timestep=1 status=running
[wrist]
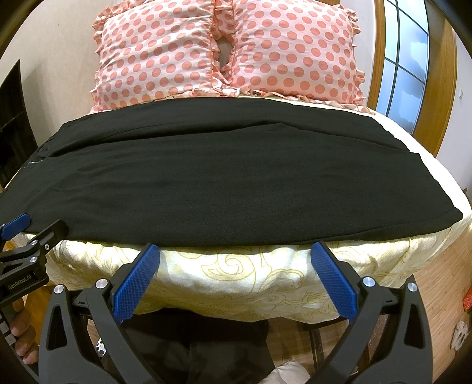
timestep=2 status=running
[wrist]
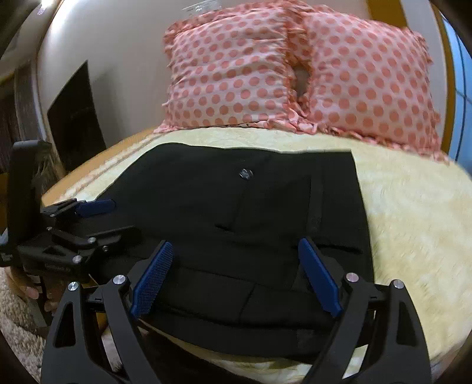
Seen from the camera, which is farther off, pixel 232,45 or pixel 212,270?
Pixel 232,45
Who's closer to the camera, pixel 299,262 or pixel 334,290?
Pixel 334,290
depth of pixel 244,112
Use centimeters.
Around 47.0 centimeters
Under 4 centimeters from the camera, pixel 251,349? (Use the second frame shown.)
No
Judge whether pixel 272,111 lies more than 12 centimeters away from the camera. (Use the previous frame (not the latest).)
Yes
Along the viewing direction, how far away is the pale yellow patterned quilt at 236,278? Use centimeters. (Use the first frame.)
Around 10.1 centimeters
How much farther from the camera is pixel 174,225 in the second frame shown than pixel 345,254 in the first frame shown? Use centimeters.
5.3 centimeters
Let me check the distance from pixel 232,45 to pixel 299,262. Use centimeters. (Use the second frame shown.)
Around 57.4 centimeters
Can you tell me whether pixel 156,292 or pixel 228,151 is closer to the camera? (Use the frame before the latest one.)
Pixel 156,292
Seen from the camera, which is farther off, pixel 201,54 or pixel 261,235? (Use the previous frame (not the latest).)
Pixel 201,54
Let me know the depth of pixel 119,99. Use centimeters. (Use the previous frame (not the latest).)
Around 44.1 centimeters
